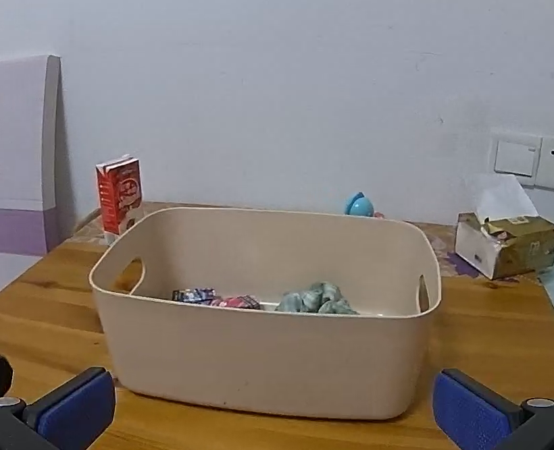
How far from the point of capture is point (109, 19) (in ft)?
2.591

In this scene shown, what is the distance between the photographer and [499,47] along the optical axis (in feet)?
2.264

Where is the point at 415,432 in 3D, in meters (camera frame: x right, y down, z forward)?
(0.115, 0.171, 0.378)

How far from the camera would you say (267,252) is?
1.839 ft

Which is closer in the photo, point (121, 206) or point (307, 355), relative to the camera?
point (307, 355)

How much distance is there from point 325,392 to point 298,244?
20.4 centimetres

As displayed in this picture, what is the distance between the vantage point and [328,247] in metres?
0.546

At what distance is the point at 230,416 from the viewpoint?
0.399 metres

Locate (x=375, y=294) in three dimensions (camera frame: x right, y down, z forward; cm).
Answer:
(10.9, 7.7, 54.7)

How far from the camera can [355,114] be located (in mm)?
776

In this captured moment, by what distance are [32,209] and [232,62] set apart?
0.459 m

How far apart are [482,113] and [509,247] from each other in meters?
0.236

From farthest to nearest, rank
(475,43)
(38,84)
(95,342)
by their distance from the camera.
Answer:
(38,84) > (475,43) > (95,342)

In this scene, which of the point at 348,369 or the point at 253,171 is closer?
the point at 348,369

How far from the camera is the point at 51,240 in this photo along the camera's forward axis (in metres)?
0.898

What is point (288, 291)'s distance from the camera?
1.863 ft

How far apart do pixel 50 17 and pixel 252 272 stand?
2.077 ft

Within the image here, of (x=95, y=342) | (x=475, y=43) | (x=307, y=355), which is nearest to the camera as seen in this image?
(x=307, y=355)

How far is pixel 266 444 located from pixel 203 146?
1.895ft

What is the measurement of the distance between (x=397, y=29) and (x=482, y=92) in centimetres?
16.5

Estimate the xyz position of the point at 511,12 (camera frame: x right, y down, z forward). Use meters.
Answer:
(0.359, -0.332, 0.666)

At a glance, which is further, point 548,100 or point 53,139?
point 53,139

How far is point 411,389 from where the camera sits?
385 mm
